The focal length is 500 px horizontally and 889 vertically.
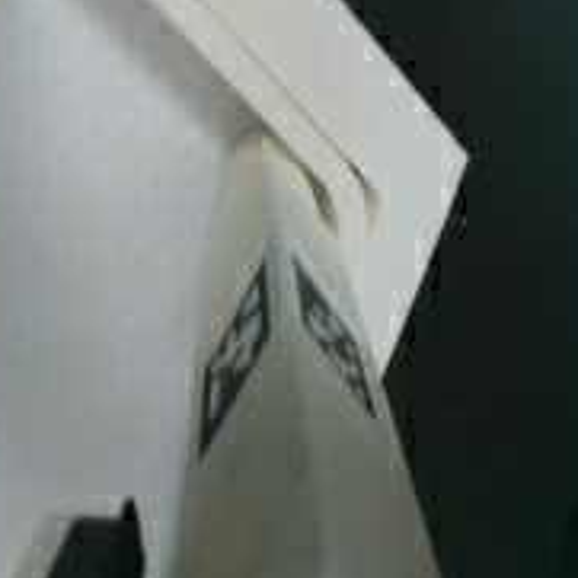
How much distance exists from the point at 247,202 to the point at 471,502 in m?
0.152

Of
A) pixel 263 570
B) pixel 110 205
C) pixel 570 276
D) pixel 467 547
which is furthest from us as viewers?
pixel 467 547

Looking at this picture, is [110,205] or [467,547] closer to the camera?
[110,205]

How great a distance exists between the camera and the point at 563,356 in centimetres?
21.0

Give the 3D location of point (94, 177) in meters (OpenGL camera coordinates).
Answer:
(-0.064, 0.021, -0.172)

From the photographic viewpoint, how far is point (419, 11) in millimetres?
174

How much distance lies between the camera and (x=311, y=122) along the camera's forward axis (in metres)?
0.150

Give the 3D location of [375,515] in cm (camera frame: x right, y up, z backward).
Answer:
(1.2, -1.8, -7.0)

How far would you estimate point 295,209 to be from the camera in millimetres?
111

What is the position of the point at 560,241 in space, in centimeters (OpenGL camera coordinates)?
(11.0, 1.1, -19.9)

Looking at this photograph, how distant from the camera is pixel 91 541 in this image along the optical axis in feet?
0.257

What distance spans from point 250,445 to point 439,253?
0.134 m

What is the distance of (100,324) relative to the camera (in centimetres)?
18.2

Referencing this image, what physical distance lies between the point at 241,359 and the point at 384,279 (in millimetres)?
85

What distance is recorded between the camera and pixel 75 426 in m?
0.188

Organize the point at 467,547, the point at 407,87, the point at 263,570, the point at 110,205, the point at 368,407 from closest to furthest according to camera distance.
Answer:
the point at 263,570 < the point at 368,407 < the point at 407,87 < the point at 110,205 < the point at 467,547

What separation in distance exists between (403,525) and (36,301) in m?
0.146

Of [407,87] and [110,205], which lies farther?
[110,205]

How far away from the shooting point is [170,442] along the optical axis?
19.4cm

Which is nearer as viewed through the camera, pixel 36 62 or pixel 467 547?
pixel 36 62

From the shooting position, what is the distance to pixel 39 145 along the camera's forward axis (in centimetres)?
16.8

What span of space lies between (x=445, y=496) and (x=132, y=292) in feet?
0.454
